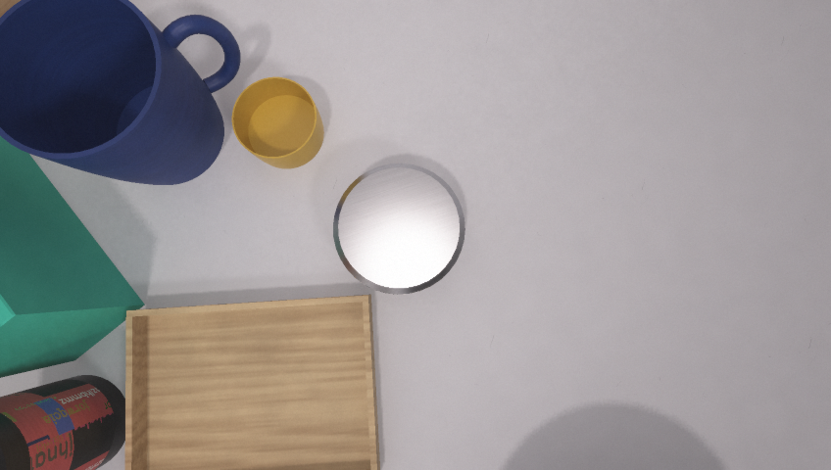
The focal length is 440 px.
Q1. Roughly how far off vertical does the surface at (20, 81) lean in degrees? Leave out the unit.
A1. 1

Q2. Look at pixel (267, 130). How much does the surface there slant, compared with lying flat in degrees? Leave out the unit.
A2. 0

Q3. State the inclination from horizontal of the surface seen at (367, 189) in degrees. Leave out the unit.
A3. 0

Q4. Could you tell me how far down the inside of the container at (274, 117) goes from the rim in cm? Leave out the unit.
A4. 2.5

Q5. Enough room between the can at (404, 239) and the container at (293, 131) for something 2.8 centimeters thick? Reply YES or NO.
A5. YES

